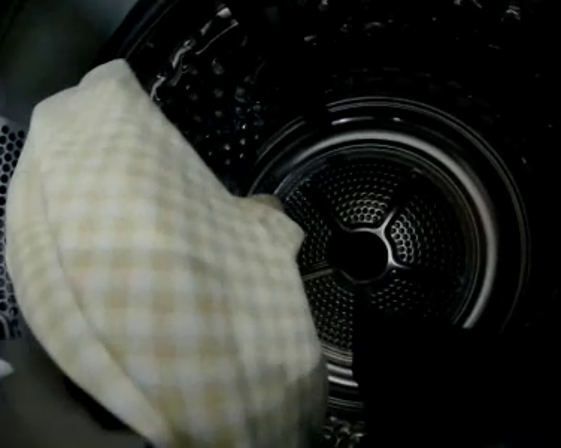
- Please tell me the depth of the point at (x=326, y=320) as seen from the camera.
- Along the camera's viewing axis, the point at (x=326, y=320) is 0.386 meters out.
- If I'm looking through this camera, how far away is the point at (x=467, y=130)?
- The picture puts the point at (x=467, y=130) at a depth of 0.292 meters.
- Is the point at (x=397, y=153) less than 0.67 meters out from the lens? (yes/no)
- yes
- Guess how far the point at (x=349, y=277) is from the lens.
- Relative to the camera, the point at (x=349, y=277) sits at a depth of 0.382 meters.
